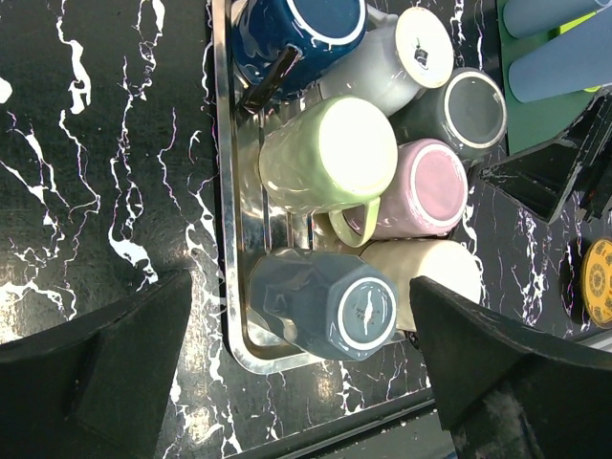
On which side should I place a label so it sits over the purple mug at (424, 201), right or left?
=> right
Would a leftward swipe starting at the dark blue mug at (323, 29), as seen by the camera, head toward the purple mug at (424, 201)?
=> no
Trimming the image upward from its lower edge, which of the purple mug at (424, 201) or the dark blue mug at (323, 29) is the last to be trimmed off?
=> the dark blue mug
